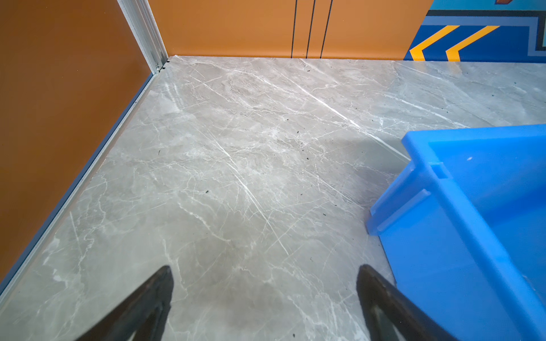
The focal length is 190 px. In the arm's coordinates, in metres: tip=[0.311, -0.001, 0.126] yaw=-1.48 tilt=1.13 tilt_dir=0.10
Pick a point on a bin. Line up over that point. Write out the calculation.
Bin: pixel (457, 219)
Spot straight below the gripper: (265, 302)
Error right in the image ≈ 0.115 m
Error up in the image ≈ 0.029 m
Image right, in the arm's axes = (cos(yaw), sin(yaw)) = (cos(-1.48), sin(-1.48)) = (0.091, -0.996)
Image up, in the arm's axes = (-sin(yaw), cos(yaw)) = (0.996, 0.091)
Move = error right * image right + error up * image up = 0.115 * (0.091, -0.996) + 0.029 * (0.996, 0.091) = (0.039, -0.112) m
Target = tip + move = (0.311, -0.001) + (0.039, -0.112) = (0.350, -0.113) m
Length of the move = sqrt(0.039^2 + (-0.112)^2) = 0.119 m
Lined up before moving (within 0.02 m)? 0.119 >= 0.02, so no
